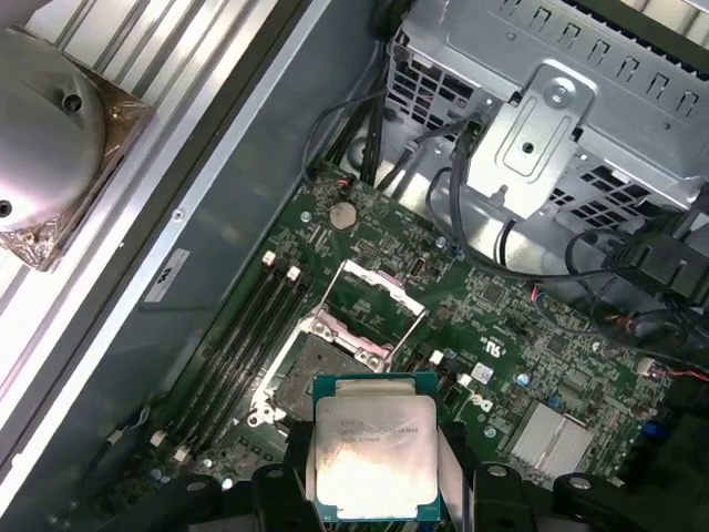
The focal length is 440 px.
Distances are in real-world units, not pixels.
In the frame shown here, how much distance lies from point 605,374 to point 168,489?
310 mm

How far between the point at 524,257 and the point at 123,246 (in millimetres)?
274

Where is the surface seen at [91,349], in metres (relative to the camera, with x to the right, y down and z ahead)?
(-0.104, 0.031, 0.174)

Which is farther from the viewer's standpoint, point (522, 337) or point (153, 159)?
point (153, 159)

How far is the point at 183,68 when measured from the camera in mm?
361

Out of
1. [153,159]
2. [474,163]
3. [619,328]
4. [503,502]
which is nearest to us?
[503,502]

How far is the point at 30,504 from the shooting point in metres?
0.219

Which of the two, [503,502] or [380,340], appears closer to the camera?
[503,502]

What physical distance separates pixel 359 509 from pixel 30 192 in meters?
0.317

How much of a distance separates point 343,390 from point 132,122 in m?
0.301

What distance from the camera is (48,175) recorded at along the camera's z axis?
31.2 centimetres

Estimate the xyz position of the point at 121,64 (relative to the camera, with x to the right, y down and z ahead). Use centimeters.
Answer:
(-19.2, -17.2, 36.3)

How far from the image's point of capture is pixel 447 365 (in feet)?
0.982

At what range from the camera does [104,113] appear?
348 mm

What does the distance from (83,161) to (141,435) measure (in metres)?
0.208

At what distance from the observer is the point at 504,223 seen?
0.336 m

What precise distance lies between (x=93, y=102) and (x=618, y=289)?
41.8cm

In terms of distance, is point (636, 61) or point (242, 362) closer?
point (636, 61)

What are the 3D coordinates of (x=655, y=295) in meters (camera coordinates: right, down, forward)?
(0.188, 0.015, 0.269)

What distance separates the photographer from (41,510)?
0.232 meters

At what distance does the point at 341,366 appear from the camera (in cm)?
31.4

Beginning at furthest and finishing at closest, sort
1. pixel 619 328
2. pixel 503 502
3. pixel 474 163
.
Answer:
pixel 619 328, pixel 474 163, pixel 503 502

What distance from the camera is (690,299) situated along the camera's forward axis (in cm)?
24.4
